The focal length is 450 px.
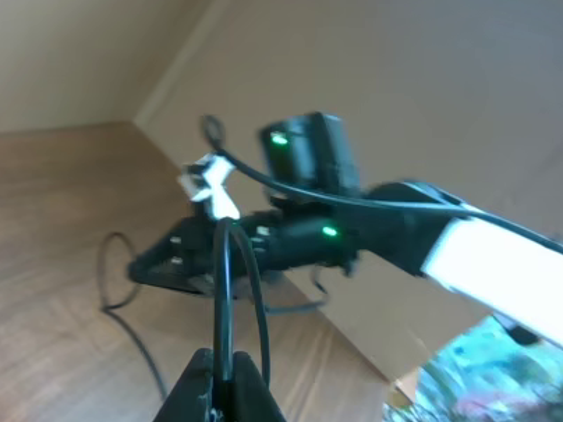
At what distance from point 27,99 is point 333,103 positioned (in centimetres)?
52.8

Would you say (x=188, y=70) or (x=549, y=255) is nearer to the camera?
(x=549, y=255)

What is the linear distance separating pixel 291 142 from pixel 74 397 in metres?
0.361

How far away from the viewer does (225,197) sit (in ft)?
1.399

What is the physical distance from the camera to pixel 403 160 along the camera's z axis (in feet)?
2.745

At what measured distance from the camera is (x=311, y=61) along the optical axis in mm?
851

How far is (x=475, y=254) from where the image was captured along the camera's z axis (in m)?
0.324

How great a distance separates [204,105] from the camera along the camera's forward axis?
37.07 inches

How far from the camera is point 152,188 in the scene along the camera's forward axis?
0.855m

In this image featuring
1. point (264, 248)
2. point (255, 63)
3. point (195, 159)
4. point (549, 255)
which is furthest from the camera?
point (195, 159)

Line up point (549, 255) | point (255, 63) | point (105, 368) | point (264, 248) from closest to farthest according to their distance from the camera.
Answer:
point (549, 255), point (264, 248), point (105, 368), point (255, 63)

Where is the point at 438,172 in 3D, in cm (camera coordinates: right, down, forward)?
(26.9, -6.8, 82.2)

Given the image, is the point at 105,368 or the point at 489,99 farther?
the point at 489,99

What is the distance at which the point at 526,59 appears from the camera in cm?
74.7

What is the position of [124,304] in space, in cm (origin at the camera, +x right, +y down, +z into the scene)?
(-21.8, 13.0, 60.6)

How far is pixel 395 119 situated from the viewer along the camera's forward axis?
82.5cm

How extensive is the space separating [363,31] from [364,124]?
16.1cm

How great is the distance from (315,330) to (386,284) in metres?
0.163

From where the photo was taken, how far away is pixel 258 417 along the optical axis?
0.211 ft

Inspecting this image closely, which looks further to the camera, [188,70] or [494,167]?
[188,70]

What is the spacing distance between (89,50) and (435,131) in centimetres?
59.5

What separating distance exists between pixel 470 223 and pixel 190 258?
0.211m

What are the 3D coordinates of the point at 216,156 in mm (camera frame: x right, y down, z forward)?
(-64, -53, 435)
